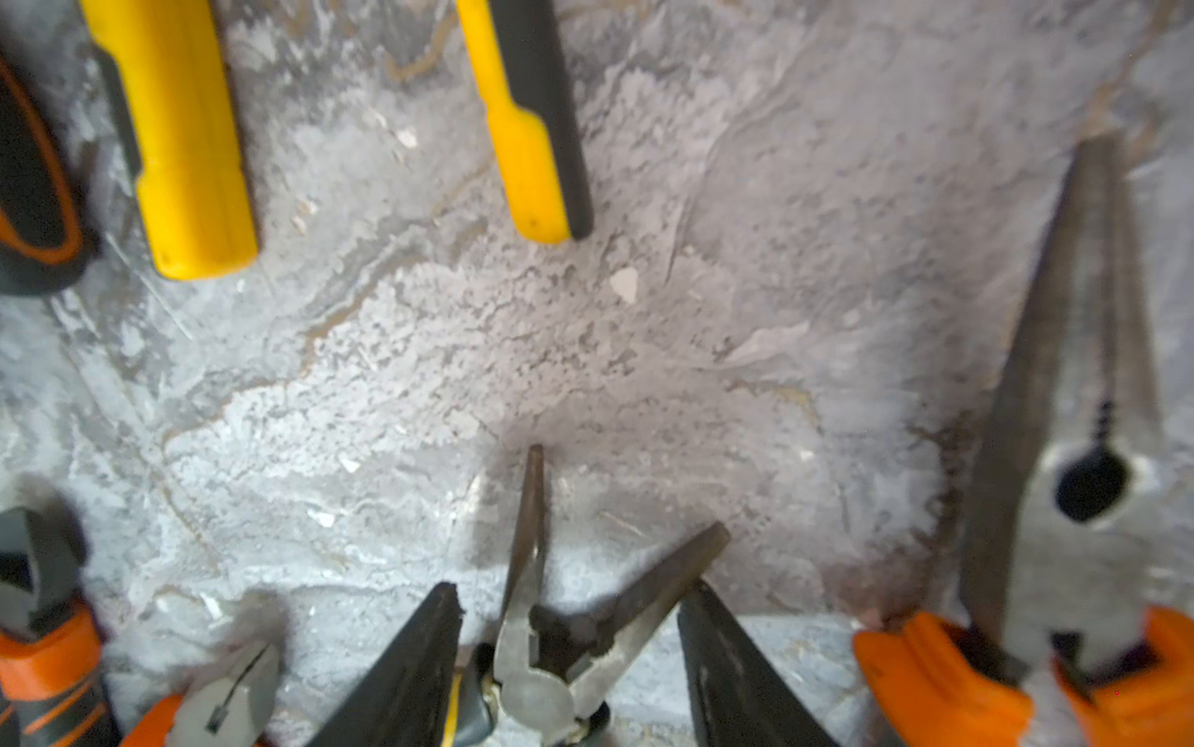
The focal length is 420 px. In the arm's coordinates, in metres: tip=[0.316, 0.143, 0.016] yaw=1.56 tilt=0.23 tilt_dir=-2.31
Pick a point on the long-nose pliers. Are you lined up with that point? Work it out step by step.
Long-nose pliers: pixel (536, 685)
Where the gripper would land: (581, 584)
Error right in the picture ≈ -0.009 m
Error up in the picture ≈ -0.018 m
Picture right, in the arm's axes = (cos(yaw), sin(yaw)) = (cos(1.56), sin(1.56)) = (0.011, 1.000)
Picture up, in the arm's axes = (-sin(yaw), cos(yaw)) = (-1.000, 0.011)
Move = error right × picture right + error up × picture up = -0.009 × (0.011, 1.000) + (-0.018) × (-1.000, 0.011) = (0.018, -0.009) m
New position = tip + move = (0.316, 0.143) + (0.018, -0.009) = (0.334, 0.134) m
Length of the move = √(0.018² + (-0.009)²) = 0.02012 m
Lined up (within 0.02 m)? 0.02012 ≥ 0.02, so no
